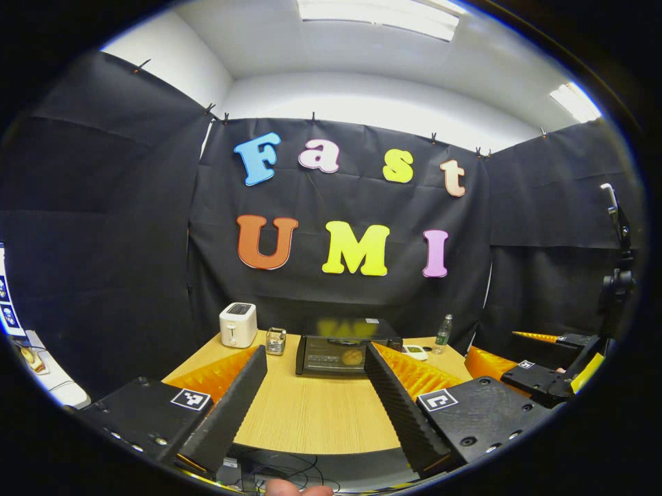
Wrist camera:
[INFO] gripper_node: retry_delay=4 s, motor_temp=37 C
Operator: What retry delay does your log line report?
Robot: The log line reports a retry delay of 4 s.
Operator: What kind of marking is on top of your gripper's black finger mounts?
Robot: Each mount has a square black-and-white fiducial marker on it.
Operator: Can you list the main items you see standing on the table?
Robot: I see a white toaster, a small metallic object, a black oven and a bottle on the table.
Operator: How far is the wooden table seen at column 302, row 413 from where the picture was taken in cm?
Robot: 40.1 centimeters
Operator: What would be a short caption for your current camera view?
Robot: Gripper facing a tabletop beneath colourful wall letters
